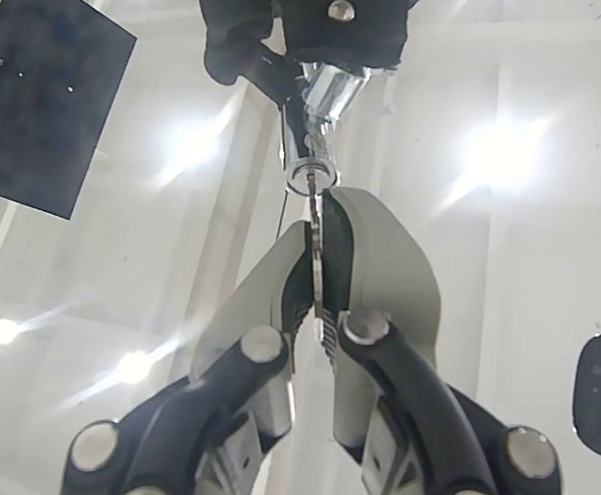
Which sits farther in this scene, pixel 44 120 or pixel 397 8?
pixel 44 120

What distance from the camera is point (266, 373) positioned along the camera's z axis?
86 millimetres

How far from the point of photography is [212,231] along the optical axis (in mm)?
4070

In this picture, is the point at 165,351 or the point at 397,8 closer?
the point at 397,8

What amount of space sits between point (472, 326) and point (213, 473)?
3606 mm

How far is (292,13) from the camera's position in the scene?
0.124 meters

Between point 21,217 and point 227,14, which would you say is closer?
point 227,14

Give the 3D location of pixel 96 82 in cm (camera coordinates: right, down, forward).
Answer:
(-144.8, -118.9, 315.6)

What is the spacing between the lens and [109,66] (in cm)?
321.1

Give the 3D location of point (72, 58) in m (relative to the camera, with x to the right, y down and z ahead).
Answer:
(-1.584, -1.328, 3.044)

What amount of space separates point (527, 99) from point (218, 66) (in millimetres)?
3809

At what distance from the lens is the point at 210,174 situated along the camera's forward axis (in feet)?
13.505

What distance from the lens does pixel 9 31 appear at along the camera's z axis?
277.6 centimetres

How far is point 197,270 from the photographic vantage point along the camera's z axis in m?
4.019

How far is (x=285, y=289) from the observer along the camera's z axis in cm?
10.6

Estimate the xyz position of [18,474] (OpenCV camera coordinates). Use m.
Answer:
(-2.305, 1.887, 3.665)

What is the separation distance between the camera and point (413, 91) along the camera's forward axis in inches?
148.26

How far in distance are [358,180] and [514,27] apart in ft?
5.626

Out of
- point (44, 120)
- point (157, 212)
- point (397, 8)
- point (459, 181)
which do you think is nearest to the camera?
point (397, 8)

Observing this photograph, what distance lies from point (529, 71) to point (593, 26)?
0.512m

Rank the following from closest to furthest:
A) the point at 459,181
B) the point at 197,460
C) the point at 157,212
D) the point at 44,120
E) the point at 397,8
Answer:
1. the point at 197,460
2. the point at 397,8
3. the point at 44,120
4. the point at 459,181
5. the point at 157,212

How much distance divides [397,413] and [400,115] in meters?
3.999

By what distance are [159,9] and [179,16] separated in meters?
0.226
